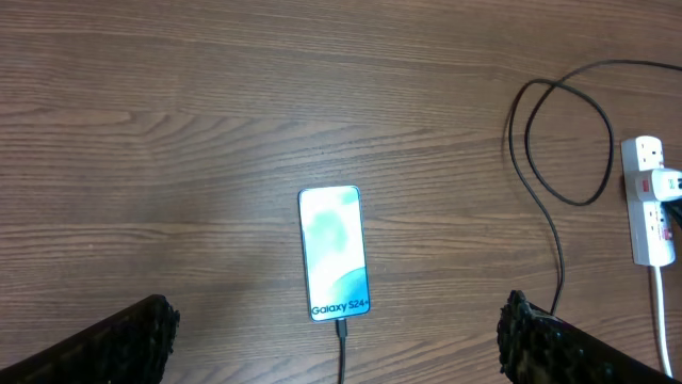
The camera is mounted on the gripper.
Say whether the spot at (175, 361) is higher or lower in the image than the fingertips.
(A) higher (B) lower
B
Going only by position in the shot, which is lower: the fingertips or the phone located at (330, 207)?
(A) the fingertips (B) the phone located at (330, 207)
A
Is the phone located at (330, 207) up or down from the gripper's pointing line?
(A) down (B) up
A
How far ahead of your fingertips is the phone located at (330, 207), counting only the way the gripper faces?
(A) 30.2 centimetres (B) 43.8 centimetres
A
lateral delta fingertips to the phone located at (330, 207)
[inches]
Left: 0.5 inches
